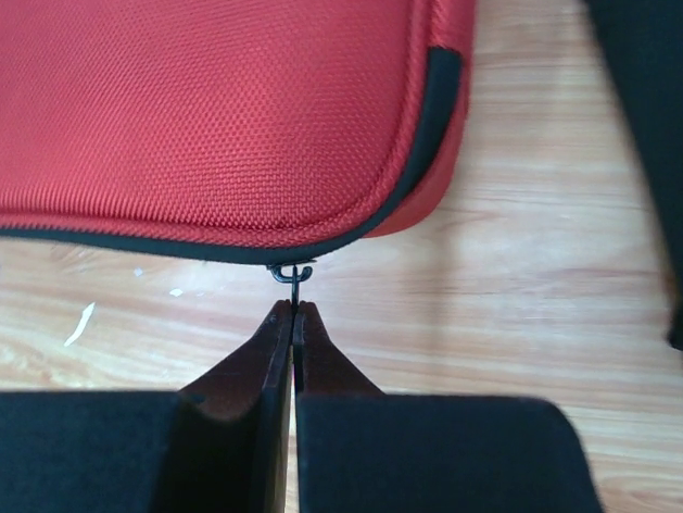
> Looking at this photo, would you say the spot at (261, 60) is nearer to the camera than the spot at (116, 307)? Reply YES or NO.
YES
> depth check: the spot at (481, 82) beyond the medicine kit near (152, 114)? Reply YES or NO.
YES
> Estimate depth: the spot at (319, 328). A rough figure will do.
5 inches
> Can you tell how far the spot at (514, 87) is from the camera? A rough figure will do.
8 inches
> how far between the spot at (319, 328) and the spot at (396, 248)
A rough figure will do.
4 inches
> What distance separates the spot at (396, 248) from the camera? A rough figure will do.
9 inches
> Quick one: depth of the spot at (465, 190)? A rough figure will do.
8 inches
